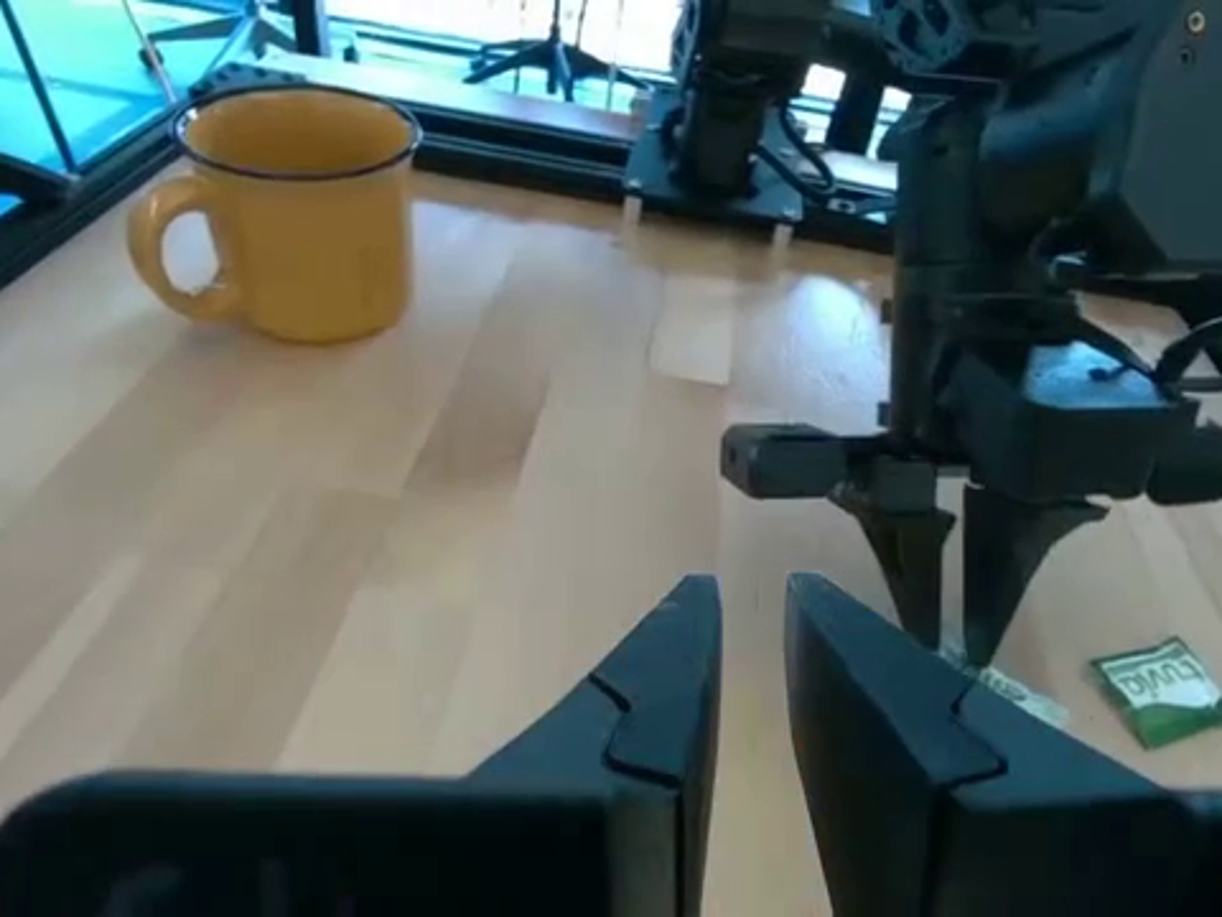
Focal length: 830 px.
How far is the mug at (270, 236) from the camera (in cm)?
42.9
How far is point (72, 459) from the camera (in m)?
0.35
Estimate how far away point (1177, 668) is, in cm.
34.7
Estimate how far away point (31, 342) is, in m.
0.40
